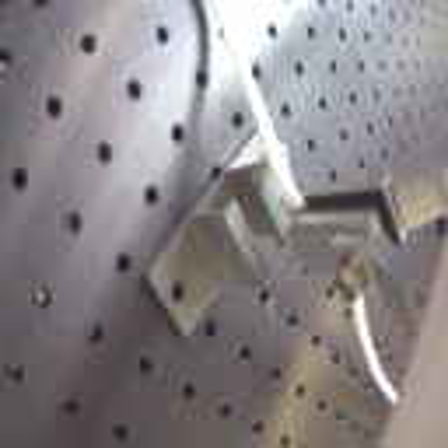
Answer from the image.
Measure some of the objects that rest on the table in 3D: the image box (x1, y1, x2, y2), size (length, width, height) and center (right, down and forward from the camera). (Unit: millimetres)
- gray metal bracket: [147, 136, 290, 336], [74, 29, 29], [4, 3, 159] mm

